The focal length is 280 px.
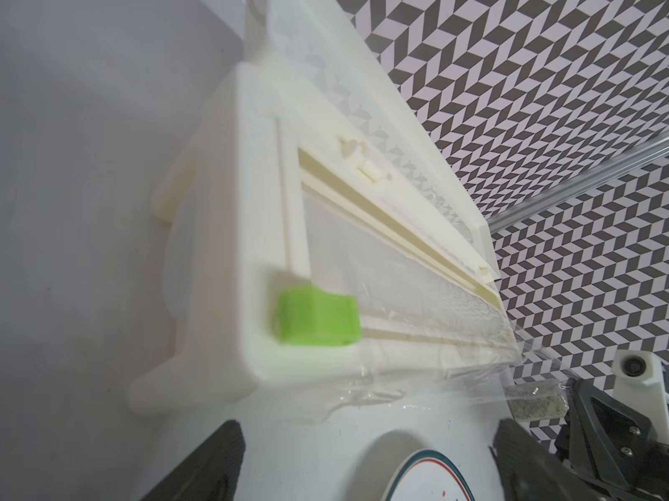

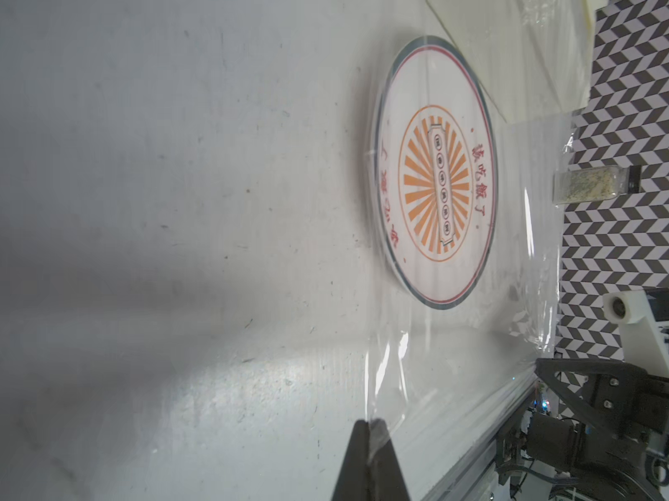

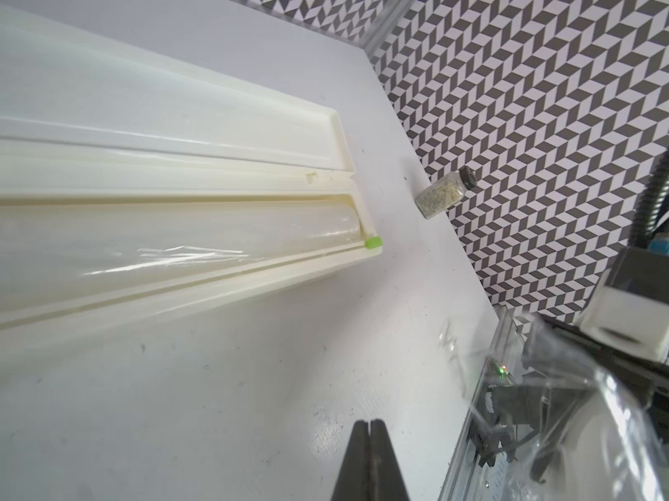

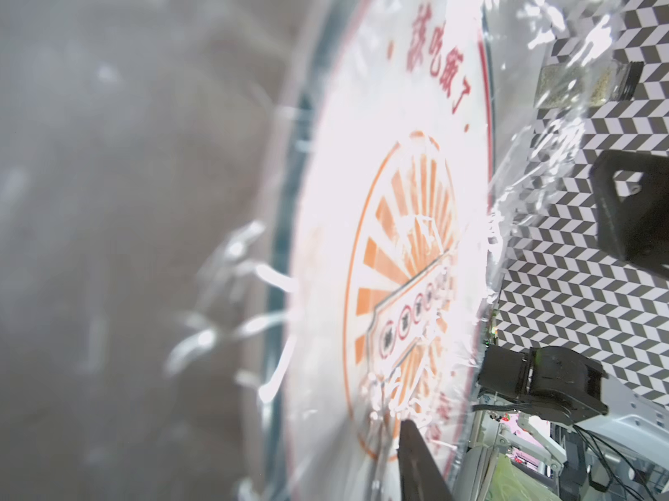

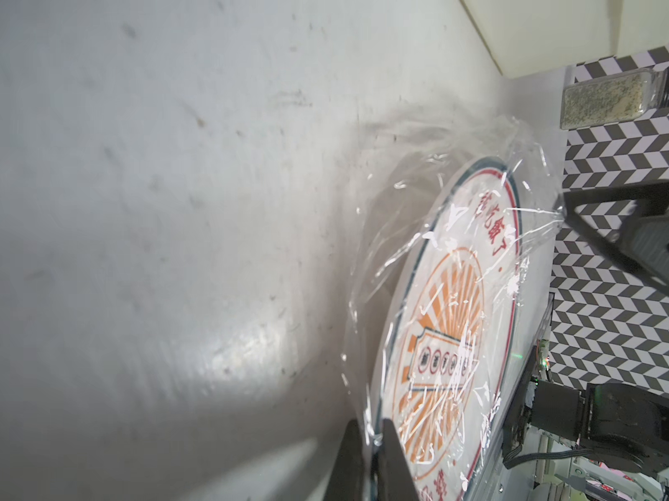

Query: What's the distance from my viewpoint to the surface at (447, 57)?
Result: around 0.129m
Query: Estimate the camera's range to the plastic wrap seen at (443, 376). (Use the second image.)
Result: around 0.259m
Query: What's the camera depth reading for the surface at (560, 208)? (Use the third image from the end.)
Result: around 0.583m
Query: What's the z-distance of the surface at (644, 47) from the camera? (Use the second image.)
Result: around 0.574m
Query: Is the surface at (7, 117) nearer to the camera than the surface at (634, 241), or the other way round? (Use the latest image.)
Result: the surface at (7, 117)
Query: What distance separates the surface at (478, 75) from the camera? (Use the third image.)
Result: around 0.606m
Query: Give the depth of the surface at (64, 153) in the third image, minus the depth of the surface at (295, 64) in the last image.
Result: 0.098m
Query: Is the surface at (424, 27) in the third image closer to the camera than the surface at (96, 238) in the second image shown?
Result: nope
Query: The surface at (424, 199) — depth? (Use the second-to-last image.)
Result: around 0.101m
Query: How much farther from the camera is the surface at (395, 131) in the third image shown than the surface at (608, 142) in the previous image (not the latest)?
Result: 0.196m
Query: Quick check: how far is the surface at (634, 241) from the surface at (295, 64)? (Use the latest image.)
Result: around 0.186m
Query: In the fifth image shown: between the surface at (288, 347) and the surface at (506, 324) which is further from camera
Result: the surface at (506, 324)
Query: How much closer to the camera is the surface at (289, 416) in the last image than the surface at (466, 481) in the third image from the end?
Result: 0.301m
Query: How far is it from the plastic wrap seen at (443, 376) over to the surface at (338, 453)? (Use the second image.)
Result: around 0.131m
